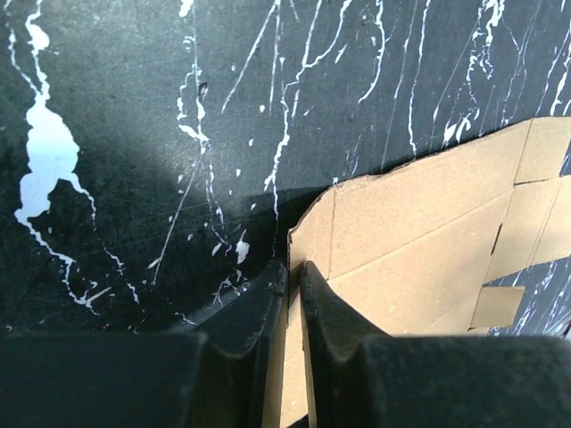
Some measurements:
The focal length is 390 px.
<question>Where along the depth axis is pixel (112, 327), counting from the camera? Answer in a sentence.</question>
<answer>The depth is 12.2 centimeters.</answer>
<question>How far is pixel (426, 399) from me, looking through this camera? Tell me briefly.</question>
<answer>Close to 3.0 centimeters.</answer>
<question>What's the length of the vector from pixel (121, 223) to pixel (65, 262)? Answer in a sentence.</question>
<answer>That's roughly 1.8 centimeters.</answer>
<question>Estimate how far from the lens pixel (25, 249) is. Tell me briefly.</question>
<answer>9.8 centimeters or so.</answer>
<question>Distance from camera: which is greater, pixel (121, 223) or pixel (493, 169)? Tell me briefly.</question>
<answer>Farther: pixel (493, 169)</answer>
